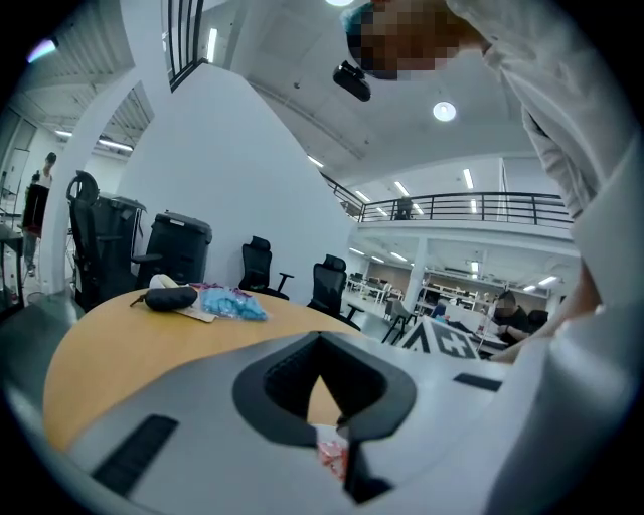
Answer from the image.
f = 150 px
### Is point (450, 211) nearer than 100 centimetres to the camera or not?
No

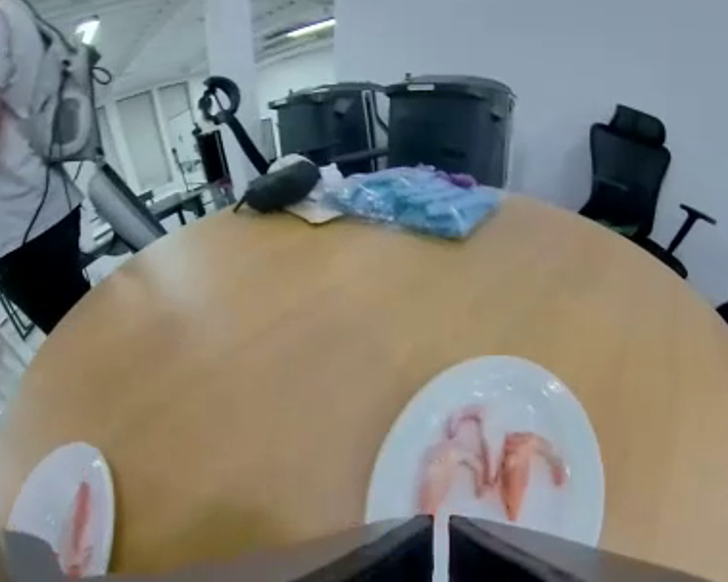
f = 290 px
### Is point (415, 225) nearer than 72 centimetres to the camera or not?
Yes

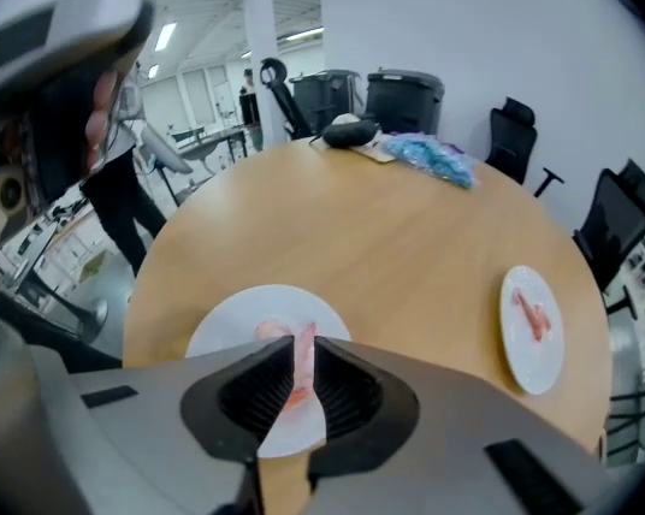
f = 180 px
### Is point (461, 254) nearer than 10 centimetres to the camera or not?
No

